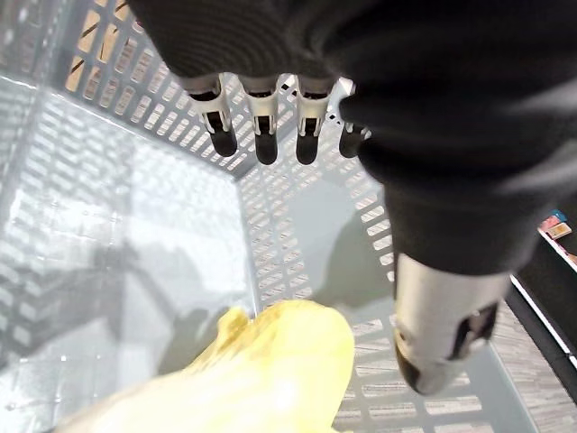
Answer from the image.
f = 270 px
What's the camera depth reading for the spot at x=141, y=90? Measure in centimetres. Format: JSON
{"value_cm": 28.8}
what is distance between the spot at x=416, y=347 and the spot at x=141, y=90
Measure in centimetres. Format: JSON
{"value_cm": 33.7}
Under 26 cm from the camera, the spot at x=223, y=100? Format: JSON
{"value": true}
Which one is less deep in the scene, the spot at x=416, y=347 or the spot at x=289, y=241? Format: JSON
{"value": "spot at x=416, y=347"}
